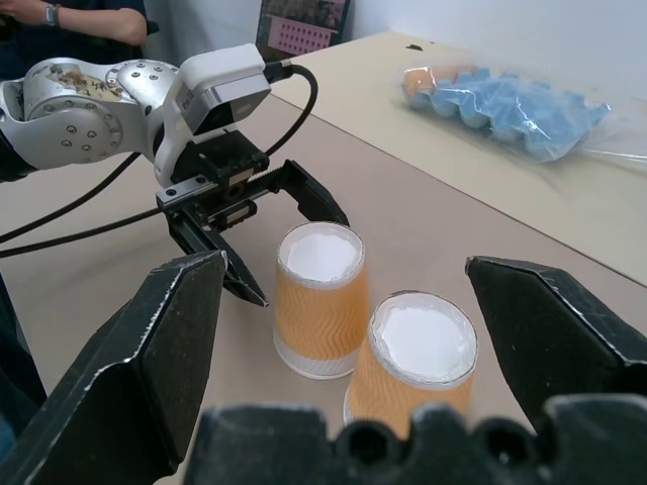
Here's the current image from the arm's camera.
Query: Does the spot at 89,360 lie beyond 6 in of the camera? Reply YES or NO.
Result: NO
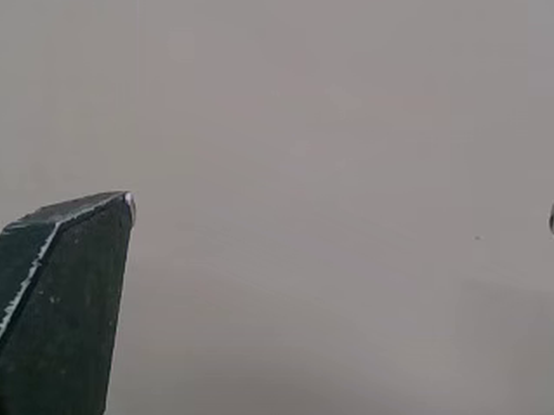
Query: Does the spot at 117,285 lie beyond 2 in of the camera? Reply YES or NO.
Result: YES
